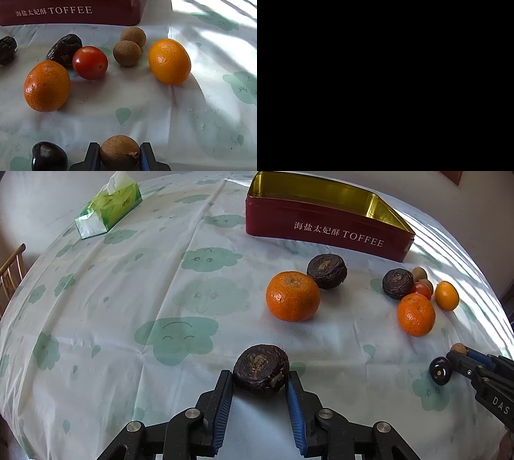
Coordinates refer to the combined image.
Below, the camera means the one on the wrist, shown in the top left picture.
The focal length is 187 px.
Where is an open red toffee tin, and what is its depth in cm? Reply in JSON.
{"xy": [71, 12], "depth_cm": 20.8}
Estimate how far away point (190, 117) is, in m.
0.14
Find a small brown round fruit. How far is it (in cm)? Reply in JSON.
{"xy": [120, 153], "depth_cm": 11.0}
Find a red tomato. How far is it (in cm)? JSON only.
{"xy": [90, 63], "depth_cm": 14.9}
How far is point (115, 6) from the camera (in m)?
0.19
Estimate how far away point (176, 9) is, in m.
0.23
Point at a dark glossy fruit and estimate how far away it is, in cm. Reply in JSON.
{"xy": [49, 160], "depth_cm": 10.9}
